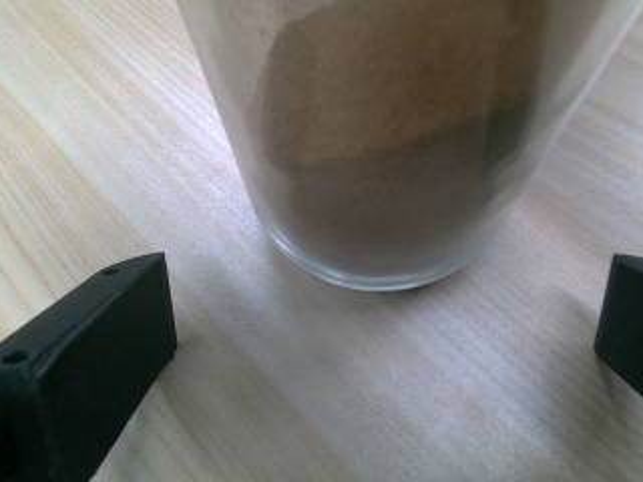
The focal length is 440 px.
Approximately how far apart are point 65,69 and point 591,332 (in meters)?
0.23

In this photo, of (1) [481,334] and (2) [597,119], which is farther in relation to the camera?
(2) [597,119]

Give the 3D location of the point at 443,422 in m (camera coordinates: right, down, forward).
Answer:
(0.034, 0.050, 0.119)

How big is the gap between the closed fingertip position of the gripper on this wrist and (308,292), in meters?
0.04

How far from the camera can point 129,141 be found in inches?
6.73

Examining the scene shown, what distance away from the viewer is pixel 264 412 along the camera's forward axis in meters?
0.12

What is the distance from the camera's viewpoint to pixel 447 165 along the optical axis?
0.07m

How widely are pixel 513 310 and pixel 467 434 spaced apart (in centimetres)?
4.1

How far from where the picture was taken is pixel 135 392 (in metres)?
0.09

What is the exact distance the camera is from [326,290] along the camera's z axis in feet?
0.46

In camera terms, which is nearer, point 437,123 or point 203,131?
point 437,123

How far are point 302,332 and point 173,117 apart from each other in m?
0.10

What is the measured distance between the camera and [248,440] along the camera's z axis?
0.391 feet

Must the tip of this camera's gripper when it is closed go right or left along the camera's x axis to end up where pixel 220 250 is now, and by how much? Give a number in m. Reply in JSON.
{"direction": "left", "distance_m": 0.048}

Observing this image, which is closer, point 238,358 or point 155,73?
point 238,358

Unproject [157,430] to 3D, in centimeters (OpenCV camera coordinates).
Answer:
(-4.4, 5.1, 12.0)

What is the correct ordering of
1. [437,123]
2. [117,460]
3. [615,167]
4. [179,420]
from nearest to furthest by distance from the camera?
[437,123] → [117,460] → [179,420] → [615,167]

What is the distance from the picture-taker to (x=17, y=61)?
19.4 cm

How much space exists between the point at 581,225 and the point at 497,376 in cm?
6.3

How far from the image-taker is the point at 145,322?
0.09 m

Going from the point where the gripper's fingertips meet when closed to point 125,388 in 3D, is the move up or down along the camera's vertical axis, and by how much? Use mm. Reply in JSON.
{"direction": "down", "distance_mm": 21}

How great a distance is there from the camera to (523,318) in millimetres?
132

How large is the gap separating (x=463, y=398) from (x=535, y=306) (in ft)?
0.12

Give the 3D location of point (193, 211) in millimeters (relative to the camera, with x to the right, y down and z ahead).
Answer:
(-44, -10, 155)

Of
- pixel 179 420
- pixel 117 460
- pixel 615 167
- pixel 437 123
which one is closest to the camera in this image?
pixel 437 123

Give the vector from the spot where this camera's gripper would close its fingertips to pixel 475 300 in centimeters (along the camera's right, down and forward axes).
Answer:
(3.4, 1.2, 2.3)
